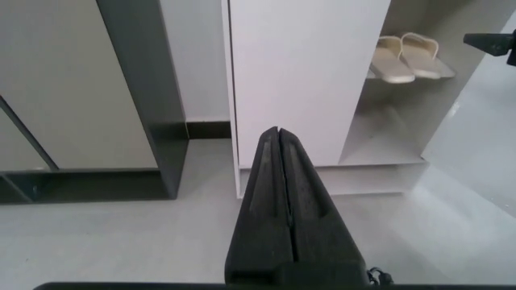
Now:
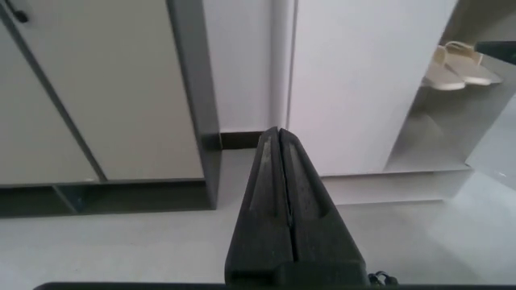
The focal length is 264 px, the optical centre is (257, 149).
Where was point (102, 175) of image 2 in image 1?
[53, 164]
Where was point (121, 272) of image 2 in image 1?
[72, 262]
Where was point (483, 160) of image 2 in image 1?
[436, 154]
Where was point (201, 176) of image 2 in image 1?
[155, 165]
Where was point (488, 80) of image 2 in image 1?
[438, 74]
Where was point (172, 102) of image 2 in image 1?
[114, 91]
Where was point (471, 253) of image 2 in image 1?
[422, 245]
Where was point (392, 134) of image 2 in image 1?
[343, 126]
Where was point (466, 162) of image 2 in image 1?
[421, 155]
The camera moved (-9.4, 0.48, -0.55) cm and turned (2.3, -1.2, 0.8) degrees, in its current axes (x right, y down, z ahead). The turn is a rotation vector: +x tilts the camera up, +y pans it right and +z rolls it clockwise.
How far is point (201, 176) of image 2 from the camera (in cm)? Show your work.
Match in image 1: (155, 165)
Lens distortion: small
With the camera's turn undone = (155, 165) rotated by (-2.3, 1.2, -0.8) degrees = (161, 177)
Parallax in x = 161 − 201 = -40 px
Pixels from centre = 161 − 257 = -96 px
Depth = (focal length × move right − pixels from centre × move ahead) / parallax = (264 × (-9.4) − (-96) × (-0.55)) / (-40) = (-2481.6 − 52.8) / (-40) = -2534.4 / (-40) = 63.4 cm
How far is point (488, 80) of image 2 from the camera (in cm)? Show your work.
Match in image 1: (438, 74)
Lens distortion: small
With the camera's turn undone = (438, 74) rotated by (-2.3, 1.2, -0.8) degrees = (443, 82)
Parallax in x = 443 − 488 = -45 px
Pixels from centre = 443 − 257 = 186 px
Depth = (focal length × move right − pixels from centre × move ahead) / parallax = (264 × (-9.4) − 186 × (-0.55)) / (-45) = (-2481.6 − (-102.3)) / (-45) = -2379.3 / (-45) = 52.9 cm
